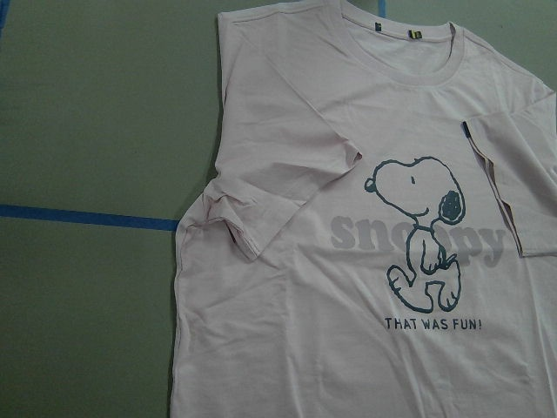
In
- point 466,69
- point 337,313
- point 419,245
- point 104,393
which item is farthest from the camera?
point 466,69

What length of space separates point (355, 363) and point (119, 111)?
12.52 inches

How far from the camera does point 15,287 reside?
31.5cm

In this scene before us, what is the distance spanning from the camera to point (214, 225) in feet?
1.211

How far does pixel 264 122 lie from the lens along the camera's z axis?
41.4 cm

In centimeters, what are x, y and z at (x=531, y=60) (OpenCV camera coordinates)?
(34.6, -20.7, 55.2)

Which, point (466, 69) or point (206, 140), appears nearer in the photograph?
point (206, 140)

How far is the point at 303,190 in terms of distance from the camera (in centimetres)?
40.0

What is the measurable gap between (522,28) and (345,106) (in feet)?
1.074

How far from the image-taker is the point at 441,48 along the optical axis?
0.512m

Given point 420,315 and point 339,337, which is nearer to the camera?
point 339,337

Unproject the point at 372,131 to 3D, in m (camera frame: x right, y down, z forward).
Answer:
(0.103, -0.089, 0.448)

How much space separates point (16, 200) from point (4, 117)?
0.251 ft

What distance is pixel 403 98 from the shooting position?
0.472 meters

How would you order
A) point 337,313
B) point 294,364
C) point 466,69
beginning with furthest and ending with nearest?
point 466,69
point 337,313
point 294,364

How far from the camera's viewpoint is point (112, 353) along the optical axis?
1.051ft

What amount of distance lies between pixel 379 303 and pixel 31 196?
0.324 m

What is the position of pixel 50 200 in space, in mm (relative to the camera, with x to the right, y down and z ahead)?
(-191, -9, 339)

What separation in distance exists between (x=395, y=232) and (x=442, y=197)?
77mm

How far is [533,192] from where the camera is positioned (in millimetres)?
482

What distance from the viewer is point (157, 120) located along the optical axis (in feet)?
1.262

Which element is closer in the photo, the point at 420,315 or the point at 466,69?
the point at 420,315

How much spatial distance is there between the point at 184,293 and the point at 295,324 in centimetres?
10.2
